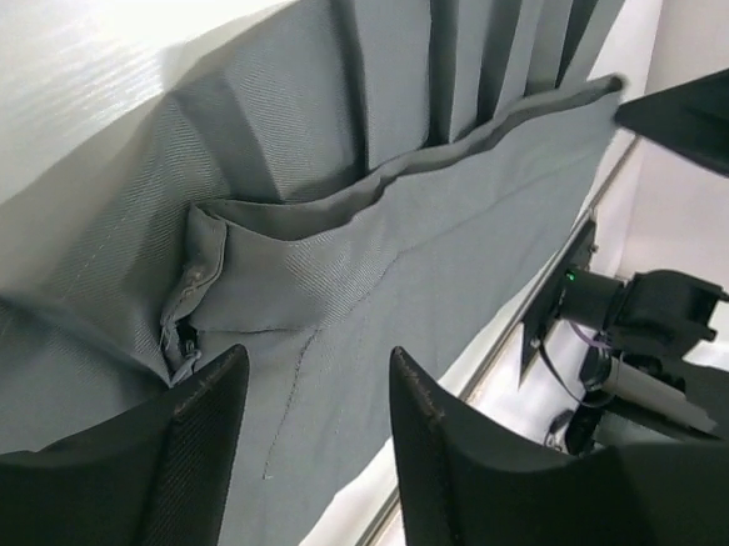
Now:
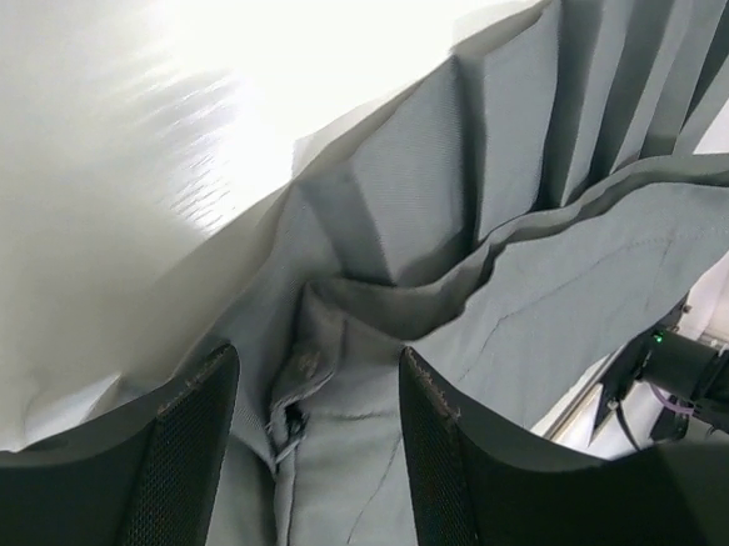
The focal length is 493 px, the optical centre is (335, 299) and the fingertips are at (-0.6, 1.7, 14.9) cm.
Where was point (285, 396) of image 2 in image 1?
[173, 310]
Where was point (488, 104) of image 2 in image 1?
[361, 24]
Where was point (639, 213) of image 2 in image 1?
[527, 146]
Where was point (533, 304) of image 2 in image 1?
[432, 240]
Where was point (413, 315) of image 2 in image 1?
[302, 226]
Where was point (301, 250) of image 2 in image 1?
[182, 164]
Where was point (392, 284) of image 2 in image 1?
[281, 201]
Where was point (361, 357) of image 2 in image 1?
[248, 261]
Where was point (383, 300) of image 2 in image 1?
[273, 216]
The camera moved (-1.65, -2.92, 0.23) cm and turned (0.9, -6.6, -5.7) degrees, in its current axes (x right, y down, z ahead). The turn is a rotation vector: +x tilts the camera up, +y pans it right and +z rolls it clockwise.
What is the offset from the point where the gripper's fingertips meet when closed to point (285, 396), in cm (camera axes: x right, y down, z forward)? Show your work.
Same point in image 1: (173, 310)
Lens distortion: small
Without the rotation = (173, 310) rotated by (-0.9, 6.6, 5.7) degrees = (233, 304)
Disparity in y = 304 - 396 = -92 px
Pixels from centre = 304 - 299 = 5 px
Depth = (focal length · move down - pixels from centre · move ahead) / disparity = (493 · (-2.92) - 5 · 0.23) / (-92) = (-1439.56 - 1.15) / (-92) = -1440.71 / (-92) = 15.7 cm
Right of the camera = (x - centre x) · depth / focal length = (285 - 335) · 15.7 / 493 = -1.6 cm
Down from the camera = (y - centre y) · depth / focal length = (396 - 299) · 15.7 / 493 = 3.1 cm
From the fingertips = (right, down, depth) - fingertips = (-1.6, 3.1, 15.7) - (-0.6, 1.7, 14.9) = (-1.0, 1.4, 0.8) cm
If I closed now, would that point be between the fingertips? maybe
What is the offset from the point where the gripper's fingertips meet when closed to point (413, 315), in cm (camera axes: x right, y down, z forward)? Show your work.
Same point in image 1: (302, 226)
Lens distortion: small
Without the rotation = (302, 226) rotated by (-0.9, 6.6, 5.7) degrees = (366, 234)
Disparity in y = 234 - 315 = -81 px
Pixels from centre = 234 - 299 = -65 px
Depth = (focal length · move down - pixels from centre · move ahead) / disparity = (493 · (-2.92) - (-65) · 0.23) / (-81) = (-1439.56 - (-14.95)) / (-81) = -1424.61 / (-81) = 17.6 cm
Right of the camera = (x - centre x) · depth / focal length = (413 - 335) · 17.6 / 493 = 2.8 cm
Down from the camera = (y - centre y) · depth / focal length = (315 - 299) · 17.6 / 493 = 0.6 cm
From the fingertips = (right, down, depth) - fingertips = (2.8, 0.6, 17.6) - (-0.6, 1.7, 14.9) = (3.4, -1.1, 2.7) cm
If I closed now, would that point be between the fingertips? no
